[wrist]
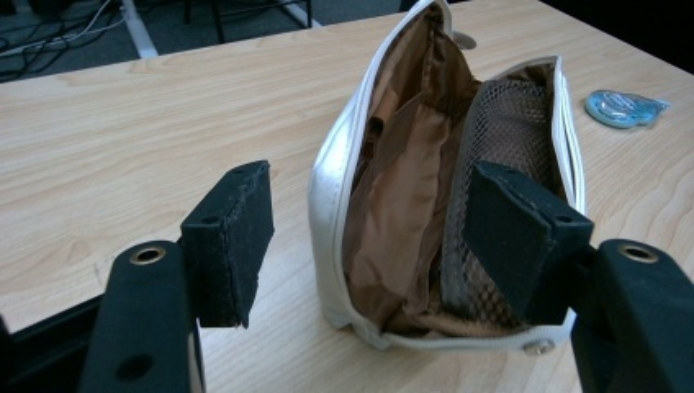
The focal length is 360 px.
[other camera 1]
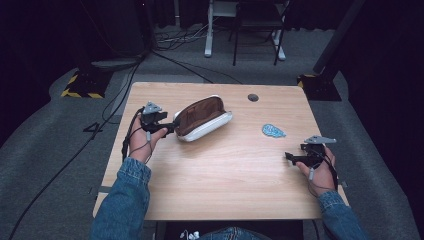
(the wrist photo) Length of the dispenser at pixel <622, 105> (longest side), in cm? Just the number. 7.9
